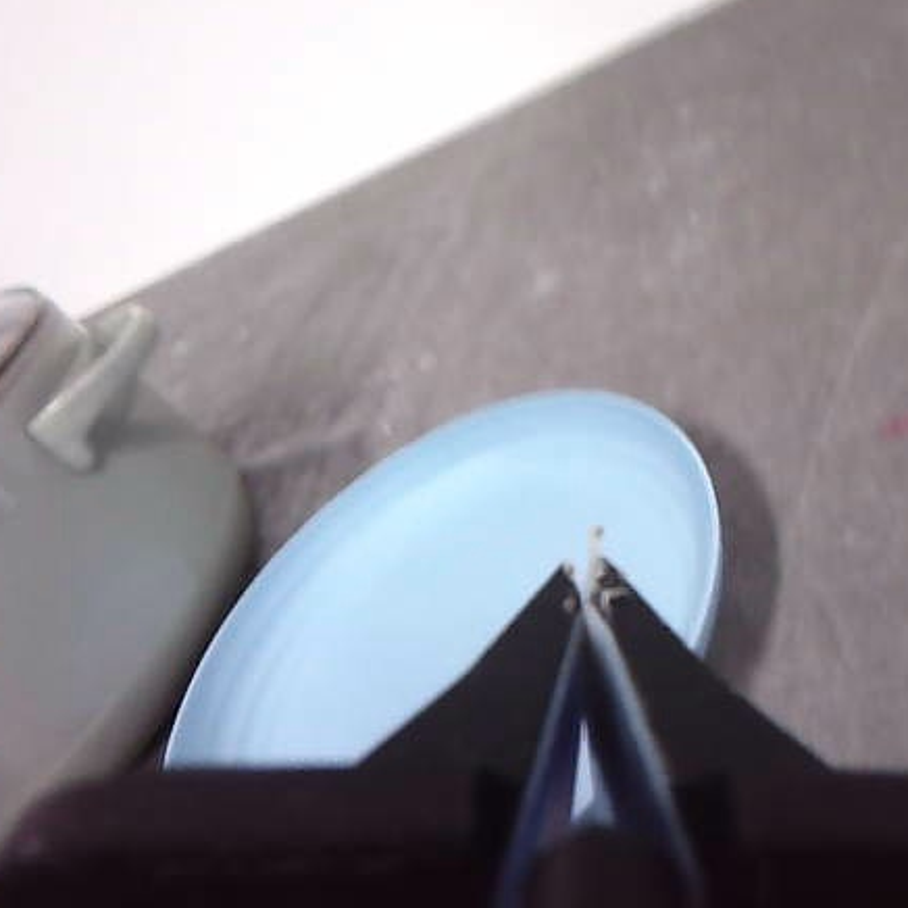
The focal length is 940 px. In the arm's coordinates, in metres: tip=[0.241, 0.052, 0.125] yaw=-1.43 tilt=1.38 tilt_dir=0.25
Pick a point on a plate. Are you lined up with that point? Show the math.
Plate: at (448, 577)
Going straight down, the gripper lands: below the picture
Gap right in the picture ~ -0.109 m
Gap up in the picture ~ 0.150 m
Picture right, in the arm's axes = (cos(yaw), sin(yaw)) = (cos(-1.43), sin(-1.43)) = (0.140, -0.990)
Picture up, in the arm's axes = (-sin(yaw), cos(yaw)) = (0.990, 0.140)
Move = gap right * picture right + gap up * picture up = -0.109 * (0.140, -0.990) + 0.150 * (0.990, 0.140) = (0.133, 0.129) m
New position = tip + move = (0.241, 0.052) + (0.133, 0.129) = (0.374, 0.181) m
Length of the move = sqrt(0.133**2 + 0.129**2) = 0.185 m
Lined up (within 0.02 m)? 0.185 >= 0.02, so no
